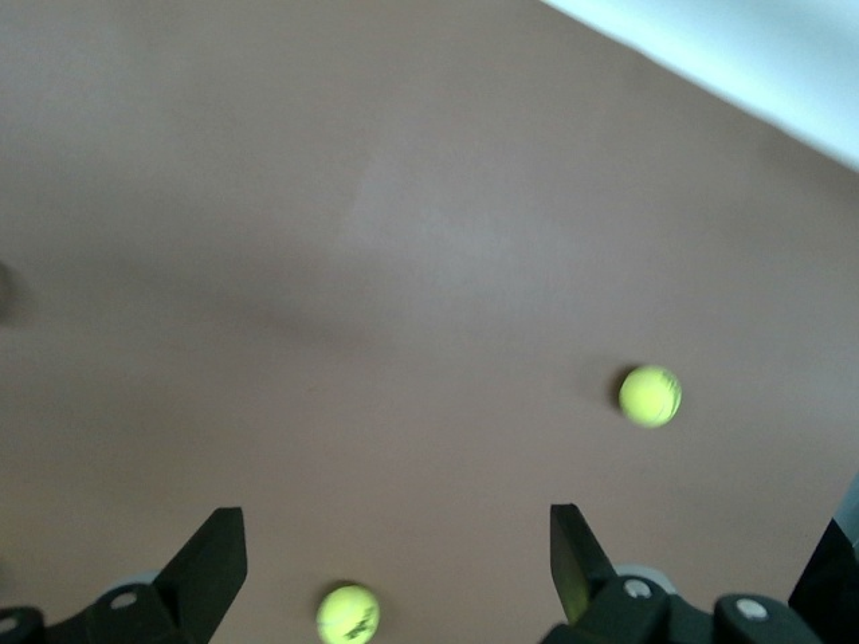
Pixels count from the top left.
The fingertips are 44.9 cm off the floor.
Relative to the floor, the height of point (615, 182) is 0.0 cm.
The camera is 60.1 cm above the floor.
